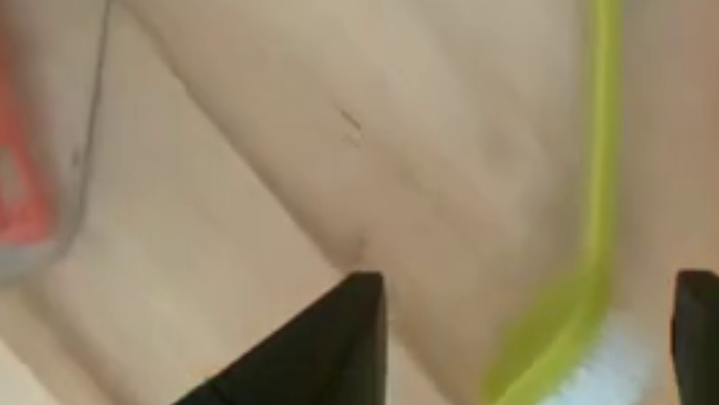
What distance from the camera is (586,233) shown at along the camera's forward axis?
23.4 cm

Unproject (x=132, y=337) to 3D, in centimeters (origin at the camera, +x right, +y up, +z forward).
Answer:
(-6.6, -4.0, 27.3)

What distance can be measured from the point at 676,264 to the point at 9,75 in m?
0.20

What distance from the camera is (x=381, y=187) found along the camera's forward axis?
255 mm

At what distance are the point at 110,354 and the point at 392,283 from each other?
8.8 cm

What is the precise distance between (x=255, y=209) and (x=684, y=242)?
123 millimetres

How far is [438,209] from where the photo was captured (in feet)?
0.83

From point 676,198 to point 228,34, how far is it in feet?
0.45

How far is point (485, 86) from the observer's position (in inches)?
9.70

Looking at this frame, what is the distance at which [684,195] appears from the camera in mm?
240

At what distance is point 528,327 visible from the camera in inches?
9.47

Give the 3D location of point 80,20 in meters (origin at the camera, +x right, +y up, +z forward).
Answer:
(-0.080, 0.053, 0.264)

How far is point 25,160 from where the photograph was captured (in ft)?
0.87

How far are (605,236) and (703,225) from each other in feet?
0.11

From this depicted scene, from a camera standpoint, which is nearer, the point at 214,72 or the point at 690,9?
the point at 690,9

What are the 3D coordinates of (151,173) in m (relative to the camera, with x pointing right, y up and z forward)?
(-0.060, 0.009, 0.266)

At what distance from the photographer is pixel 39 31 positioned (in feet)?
0.87

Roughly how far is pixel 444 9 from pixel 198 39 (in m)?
0.07

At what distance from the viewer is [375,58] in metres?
0.25

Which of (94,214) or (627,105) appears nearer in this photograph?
(627,105)
